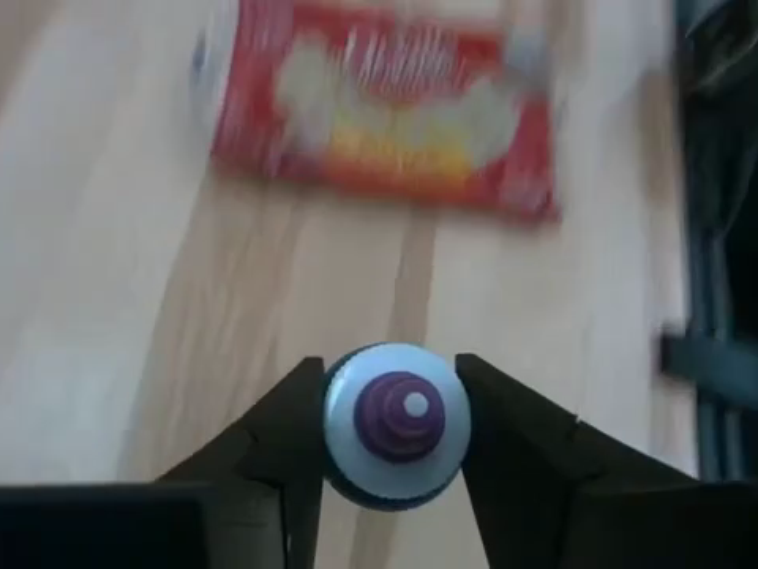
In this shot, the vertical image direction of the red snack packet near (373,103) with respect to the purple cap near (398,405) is up.
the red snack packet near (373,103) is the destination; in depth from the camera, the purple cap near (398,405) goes farther
